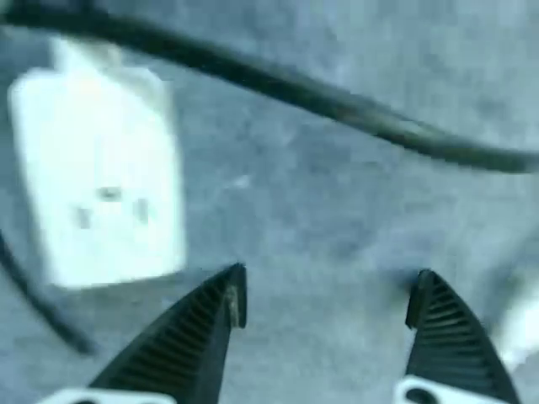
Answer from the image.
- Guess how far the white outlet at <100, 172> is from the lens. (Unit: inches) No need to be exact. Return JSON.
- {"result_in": 4}
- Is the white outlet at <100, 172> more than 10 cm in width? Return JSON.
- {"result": false}
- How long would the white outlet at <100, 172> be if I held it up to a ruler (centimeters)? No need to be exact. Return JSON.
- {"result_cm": 7}
